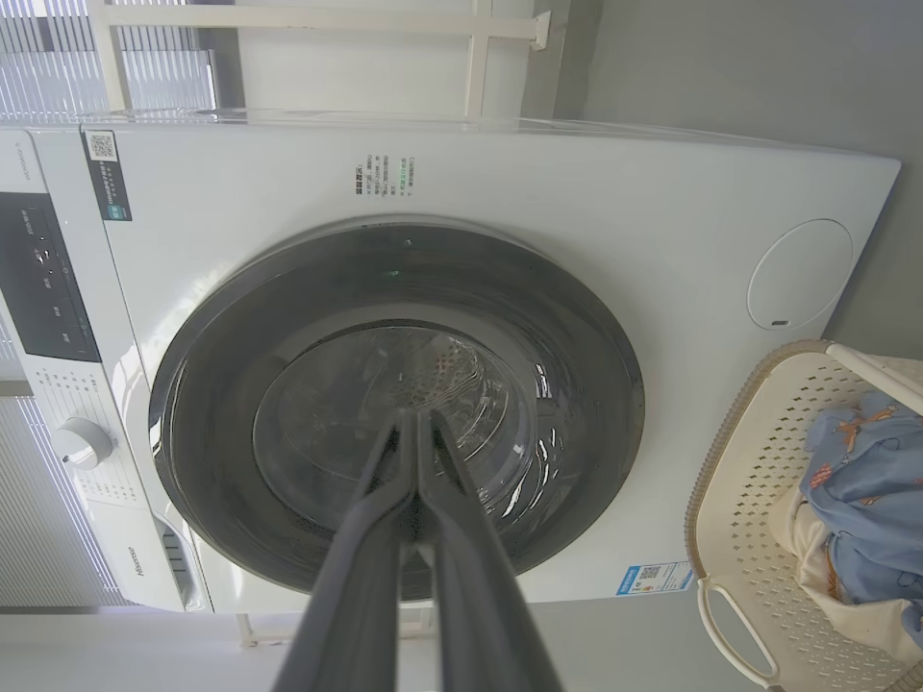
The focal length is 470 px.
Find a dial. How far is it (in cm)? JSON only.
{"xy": [82, 443], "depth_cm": 45.4}
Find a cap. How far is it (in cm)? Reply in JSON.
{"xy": [801, 274], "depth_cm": 42.6}
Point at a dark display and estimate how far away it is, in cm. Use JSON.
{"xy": [34, 274], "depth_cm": 38.5}
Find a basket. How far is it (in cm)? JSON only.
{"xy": [740, 501], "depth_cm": 47.8}
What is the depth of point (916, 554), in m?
0.31
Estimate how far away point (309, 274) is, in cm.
34.5
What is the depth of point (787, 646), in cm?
40.5
